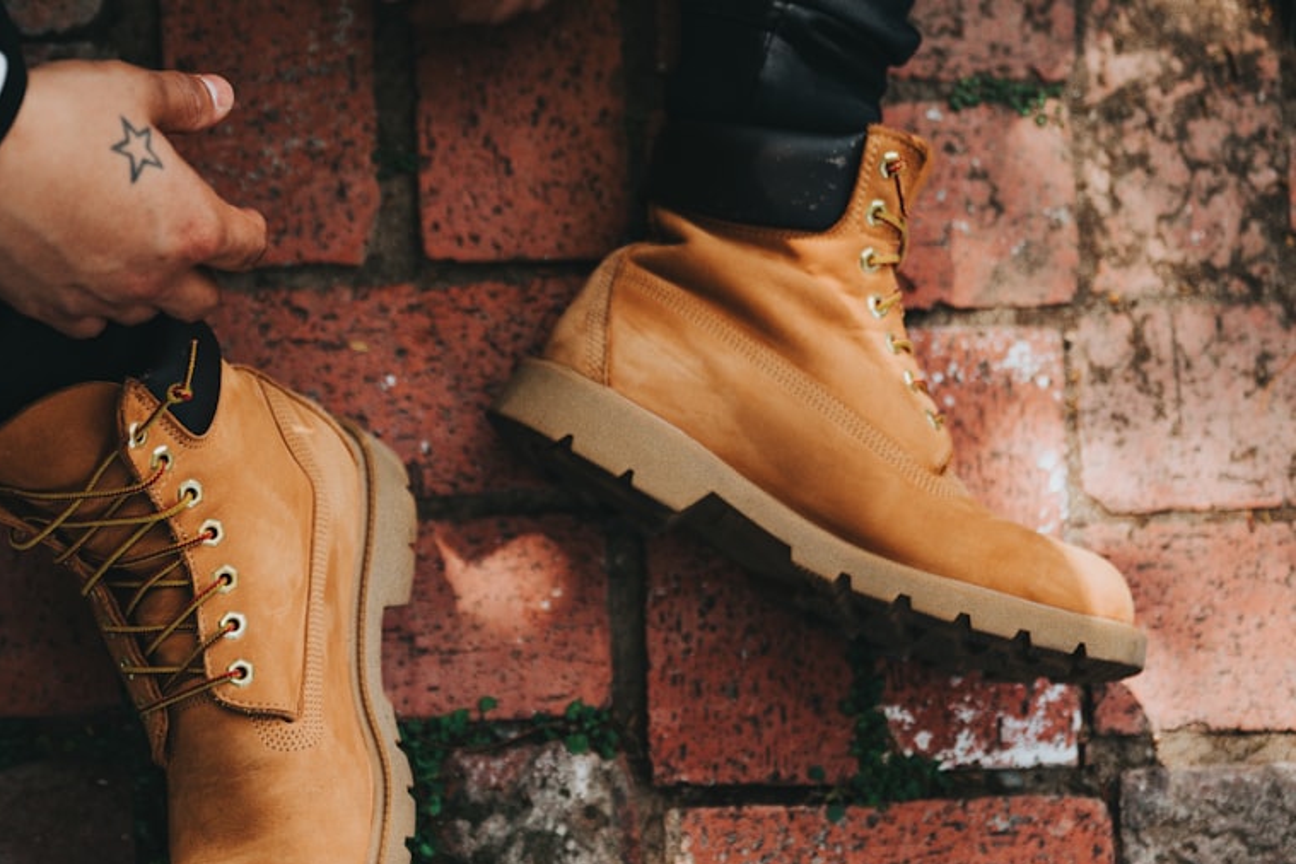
- the second tan boot at column 238, row 668 z-depth: 687 millimetres
